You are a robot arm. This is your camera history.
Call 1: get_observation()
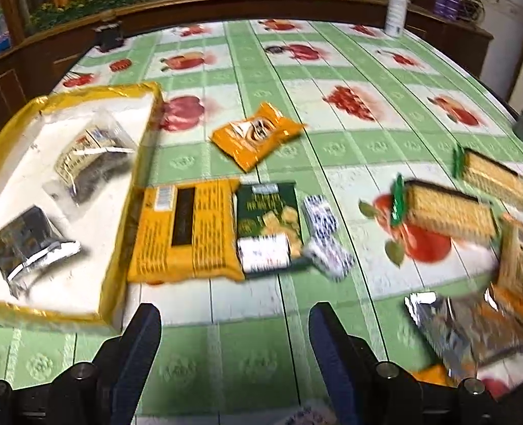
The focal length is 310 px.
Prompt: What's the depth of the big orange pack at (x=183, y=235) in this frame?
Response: ~8.3 inches

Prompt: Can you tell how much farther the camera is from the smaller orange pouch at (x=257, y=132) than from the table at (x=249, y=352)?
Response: ~5.0 inches

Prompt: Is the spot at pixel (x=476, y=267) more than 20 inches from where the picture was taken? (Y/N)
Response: N

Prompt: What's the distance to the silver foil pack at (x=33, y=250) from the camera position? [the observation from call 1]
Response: ~7.3 inches

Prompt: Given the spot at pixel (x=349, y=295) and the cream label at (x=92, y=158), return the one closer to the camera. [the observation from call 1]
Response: the spot at pixel (x=349, y=295)

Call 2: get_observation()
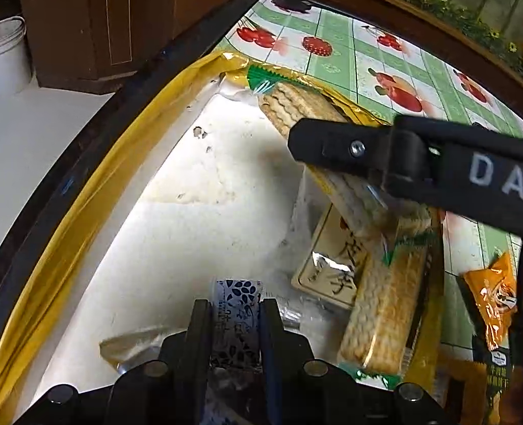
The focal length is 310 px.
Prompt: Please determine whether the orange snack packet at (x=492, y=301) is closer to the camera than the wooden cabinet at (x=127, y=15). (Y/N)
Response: Y

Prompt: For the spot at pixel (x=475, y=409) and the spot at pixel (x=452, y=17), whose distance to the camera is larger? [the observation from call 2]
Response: the spot at pixel (x=452, y=17)

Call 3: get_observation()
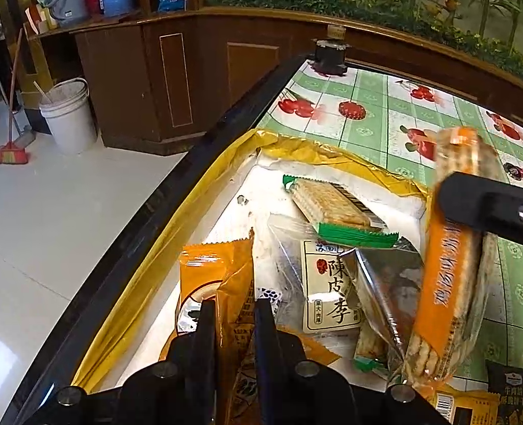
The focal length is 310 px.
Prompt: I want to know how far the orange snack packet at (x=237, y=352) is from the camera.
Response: ~4.1 inches

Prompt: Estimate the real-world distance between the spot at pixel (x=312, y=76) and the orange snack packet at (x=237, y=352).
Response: ~20.2 inches

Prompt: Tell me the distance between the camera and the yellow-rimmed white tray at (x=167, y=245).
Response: ~7.8 inches

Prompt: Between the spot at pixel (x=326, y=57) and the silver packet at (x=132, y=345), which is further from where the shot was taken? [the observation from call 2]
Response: the spot at pixel (x=326, y=57)

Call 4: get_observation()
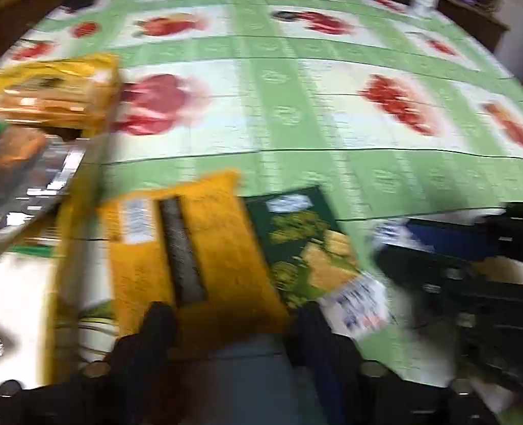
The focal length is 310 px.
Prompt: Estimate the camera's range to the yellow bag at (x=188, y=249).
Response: ~6.2 inches

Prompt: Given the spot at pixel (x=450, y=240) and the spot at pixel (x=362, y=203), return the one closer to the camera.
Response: the spot at pixel (x=450, y=240)

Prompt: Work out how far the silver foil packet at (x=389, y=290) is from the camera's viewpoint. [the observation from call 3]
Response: ~5.9 inches

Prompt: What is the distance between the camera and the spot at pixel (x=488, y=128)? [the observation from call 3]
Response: ~18.0 inches

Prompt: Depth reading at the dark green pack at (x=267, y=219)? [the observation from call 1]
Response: ~9.2 inches

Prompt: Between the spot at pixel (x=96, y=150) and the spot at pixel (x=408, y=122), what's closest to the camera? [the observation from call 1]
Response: the spot at pixel (x=96, y=150)

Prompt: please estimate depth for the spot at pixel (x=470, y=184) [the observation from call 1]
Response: ~11.2 inches

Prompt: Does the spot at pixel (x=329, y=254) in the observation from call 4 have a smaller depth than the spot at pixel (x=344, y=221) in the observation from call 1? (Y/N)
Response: Y

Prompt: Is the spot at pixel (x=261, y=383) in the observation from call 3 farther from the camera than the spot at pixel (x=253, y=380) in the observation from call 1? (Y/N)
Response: N

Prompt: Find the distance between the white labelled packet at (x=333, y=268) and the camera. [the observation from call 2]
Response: ~5.7 inches

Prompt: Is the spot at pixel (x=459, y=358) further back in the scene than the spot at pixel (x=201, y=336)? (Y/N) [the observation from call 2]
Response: Y

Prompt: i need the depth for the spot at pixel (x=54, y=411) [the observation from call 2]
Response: ~2.0 inches

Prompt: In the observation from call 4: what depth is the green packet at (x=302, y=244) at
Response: ~6.5 inches

